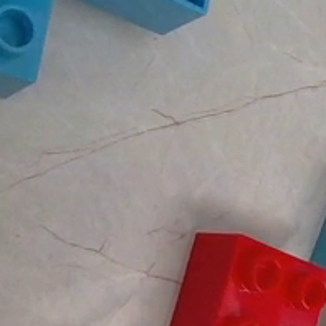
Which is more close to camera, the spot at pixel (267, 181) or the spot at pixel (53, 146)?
the spot at pixel (53, 146)
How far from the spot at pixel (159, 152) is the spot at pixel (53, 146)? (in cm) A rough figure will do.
approximately 3cm
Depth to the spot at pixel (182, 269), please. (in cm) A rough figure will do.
approximately 17cm
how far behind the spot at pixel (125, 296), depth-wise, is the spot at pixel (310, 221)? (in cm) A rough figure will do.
approximately 3cm
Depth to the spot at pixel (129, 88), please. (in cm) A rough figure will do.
approximately 17cm
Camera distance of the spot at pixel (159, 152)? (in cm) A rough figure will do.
approximately 17cm
